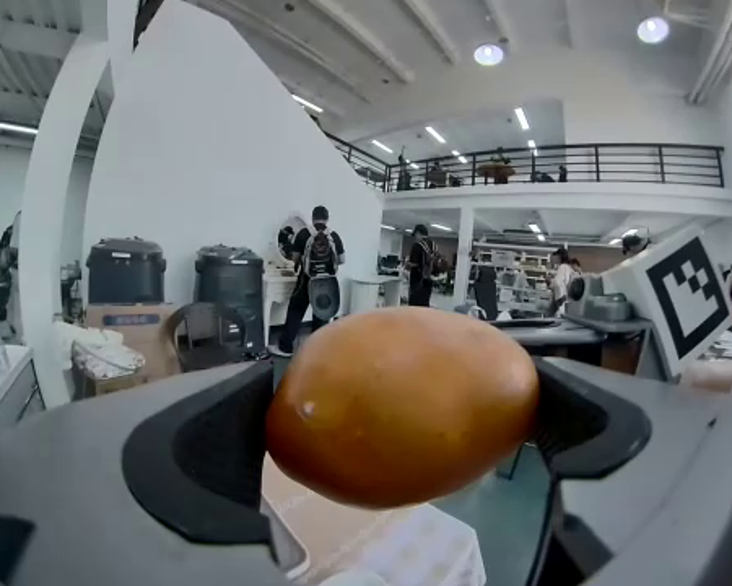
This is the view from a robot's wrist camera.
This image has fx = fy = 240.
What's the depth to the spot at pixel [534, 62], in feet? 10.0
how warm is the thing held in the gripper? can't tell its temperature from a photo
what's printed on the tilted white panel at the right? a black and white square fiducial-style marker
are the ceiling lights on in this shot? Yes, several ceiling lights are glowing.
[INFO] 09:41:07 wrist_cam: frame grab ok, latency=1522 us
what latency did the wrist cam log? 1522 us
